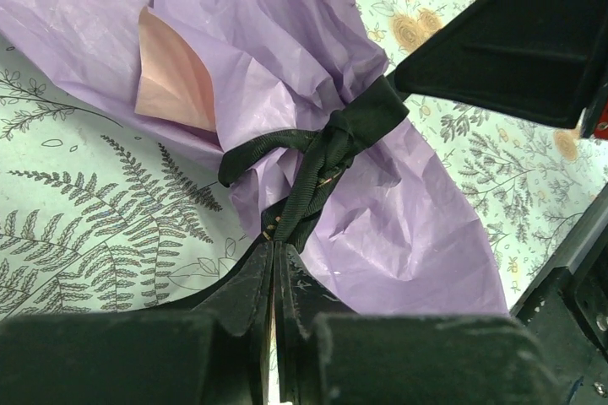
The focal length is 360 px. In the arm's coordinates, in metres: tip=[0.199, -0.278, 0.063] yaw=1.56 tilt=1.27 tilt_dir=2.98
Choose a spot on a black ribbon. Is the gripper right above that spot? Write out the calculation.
Black ribbon: at (361, 122)
Spot straight below the gripper: (236, 273)
Gap right in the image ≈ 0.034 m
Gap up in the image ≈ 0.061 m
Image right, in the arm's axes = (cos(yaw), sin(yaw)) = (cos(1.56), sin(1.56)) = (0.011, 1.000)
Image up, in the arm's axes = (-sin(yaw), cos(yaw)) = (-1.000, 0.011)
Move = gap right * image right + gap up * image up = 0.034 * (0.011, 1.000) + 0.061 * (-1.000, 0.011) = (-0.061, 0.035) m
Target = tip + move = (0.199, -0.278) + (-0.061, 0.035) = (0.138, -0.243) m
Length of the move = sqrt((-0.061)^2 + 0.035^2) = 0.070 m
Lined up (within 0.02 m)? 0.070 >= 0.02, so no
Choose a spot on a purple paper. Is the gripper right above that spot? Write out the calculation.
Purple paper: at (399, 255)
Spot straight below the gripper: (236, 273)
Gap right in the image ≈ 0.085 m
Gap up in the image ≈ 0.012 m
Image right, in the arm's axes = (cos(yaw), sin(yaw)) = (cos(1.56), sin(1.56)) = (0.011, 1.000)
Image up, in the arm's axes = (-sin(yaw), cos(yaw)) = (-1.000, 0.011)
Move = gap right * image right + gap up * image up = 0.085 * (0.011, 1.000) + 0.012 * (-1.000, 0.011) = (-0.011, 0.085) m
Target = tip + move = (0.199, -0.278) + (-0.011, 0.085) = (0.188, -0.193) m
Length of the move = sqrt((-0.011)^2 + 0.085^2) = 0.086 m
Lined up (within 0.02 m)? 0.086 >= 0.02, so no
